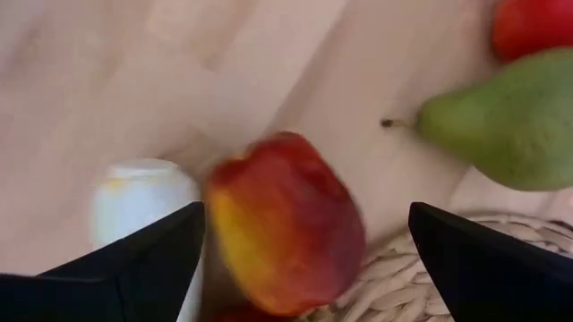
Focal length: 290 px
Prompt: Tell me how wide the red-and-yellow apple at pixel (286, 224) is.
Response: 0.064 metres

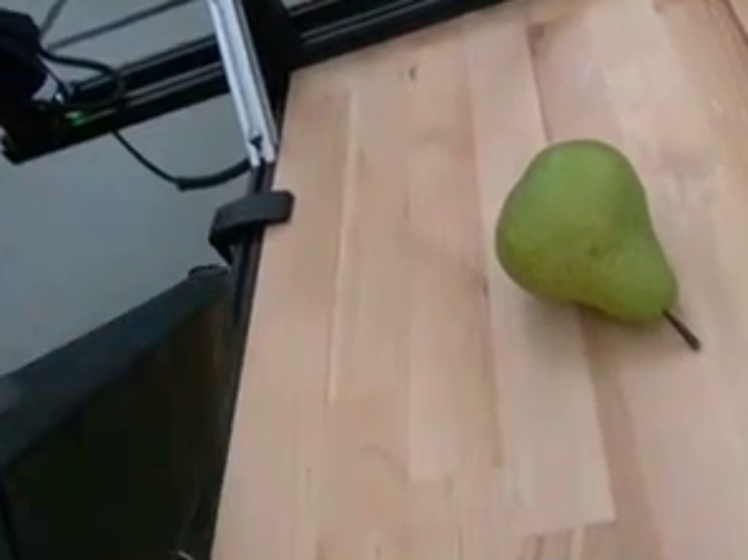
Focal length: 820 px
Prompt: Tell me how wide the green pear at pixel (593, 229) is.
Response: 0.074 metres

